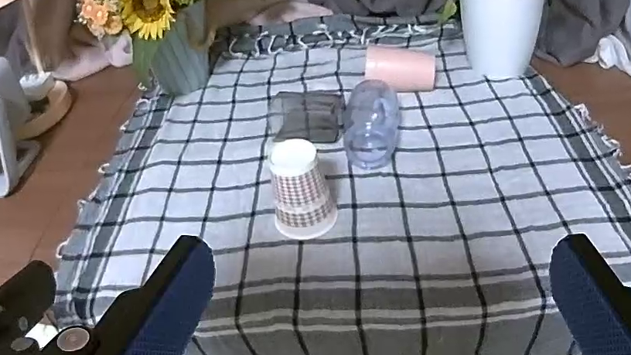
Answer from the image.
Operator: Suppose you trimmed away the left half of the picture. Would most of the checked cloth seen at (428, 282) remain? Answer in JSON.
Robot: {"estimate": "yes"}
Operator: If this photo were flipped vertically, which side of the pink cup seen at (406, 69) would the paper cup seen at (298, 185) appear on, left or right? Answer in JSON.
Robot: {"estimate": "left"}
Operator: To crop this photo so the paper cup seen at (298, 185) stays in but the pink cup seen at (406, 69) is cut off, which side should I trim from, left or right? Answer in JSON.
Robot: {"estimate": "right"}
Operator: If this photo were flipped upside down, would the paper cup seen at (298, 185) appear above the pink cup seen at (406, 69)? Answer in JSON.
Robot: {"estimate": "yes"}
Operator: If something moved straight from the lens to each object at the same pace, which trip, to the paper cup seen at (298, 185) or the pink cup seen at (406, 69), would be quicker? Answer in JSON.
Robot: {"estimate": "the paper cup"}
